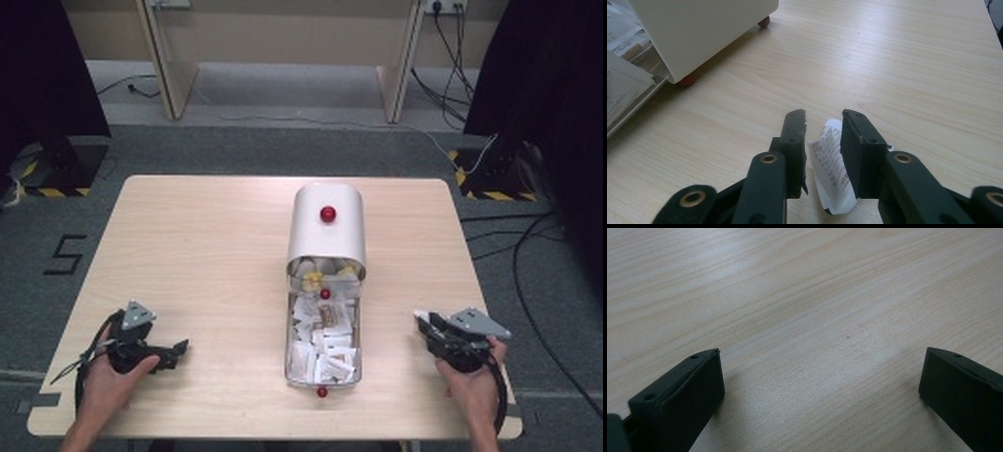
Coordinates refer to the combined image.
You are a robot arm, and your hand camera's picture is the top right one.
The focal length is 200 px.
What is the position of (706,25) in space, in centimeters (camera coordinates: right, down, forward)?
(-7.9, -6.9, 16.2)

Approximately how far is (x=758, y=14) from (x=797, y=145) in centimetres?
18.7

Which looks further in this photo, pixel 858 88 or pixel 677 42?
pixel 858 88

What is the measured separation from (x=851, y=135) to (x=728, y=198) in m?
0.051

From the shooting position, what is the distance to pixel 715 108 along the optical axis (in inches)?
6.53

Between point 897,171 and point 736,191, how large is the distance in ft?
0.166

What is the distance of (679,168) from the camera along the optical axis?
13.3cm

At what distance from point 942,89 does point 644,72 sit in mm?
240

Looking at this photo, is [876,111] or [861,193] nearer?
[861,193]

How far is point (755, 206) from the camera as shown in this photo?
0.050m

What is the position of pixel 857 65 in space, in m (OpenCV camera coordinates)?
(0.054, -0.048, 0.207)

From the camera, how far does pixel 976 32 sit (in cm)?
25.5

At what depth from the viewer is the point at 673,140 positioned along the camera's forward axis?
0.146 m

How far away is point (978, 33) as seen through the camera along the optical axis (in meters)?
0.253

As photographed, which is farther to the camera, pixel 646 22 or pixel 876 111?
pixel 876 111

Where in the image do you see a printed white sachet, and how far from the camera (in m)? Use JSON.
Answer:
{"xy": [832, 164], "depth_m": 0.097}

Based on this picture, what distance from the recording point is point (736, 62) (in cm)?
20.5

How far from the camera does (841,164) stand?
0.099m
